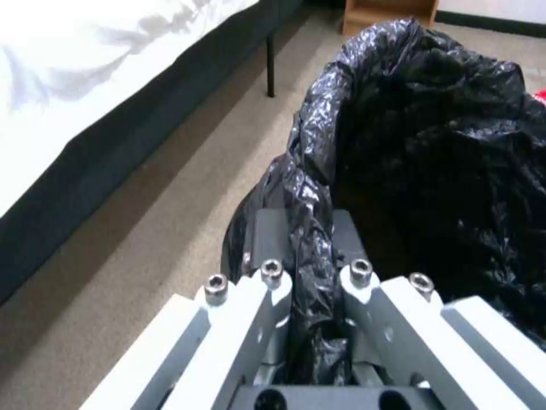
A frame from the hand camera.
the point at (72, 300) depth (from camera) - 54.9 cm
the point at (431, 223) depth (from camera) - 21.1 cm
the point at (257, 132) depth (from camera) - 89.8 cm
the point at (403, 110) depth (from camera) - 17.6 cm
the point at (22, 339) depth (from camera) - 50.2 cm
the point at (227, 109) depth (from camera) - 98.2 cm
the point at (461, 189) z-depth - 19.6 cm
